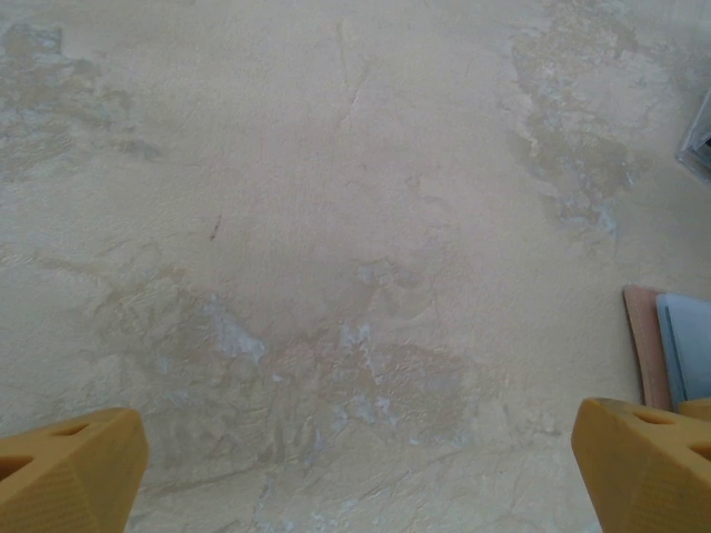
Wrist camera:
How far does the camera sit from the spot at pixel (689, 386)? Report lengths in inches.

Maybe 8.6 in.

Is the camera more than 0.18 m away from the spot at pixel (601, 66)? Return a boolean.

True

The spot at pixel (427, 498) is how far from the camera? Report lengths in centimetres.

Somewhere near 17.8 cm.

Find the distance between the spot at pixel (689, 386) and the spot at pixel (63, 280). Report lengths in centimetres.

About 29.8 cm.

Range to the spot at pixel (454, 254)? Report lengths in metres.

0.225 m, roughly.

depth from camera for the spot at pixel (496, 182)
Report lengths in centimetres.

25.0 cm or so.

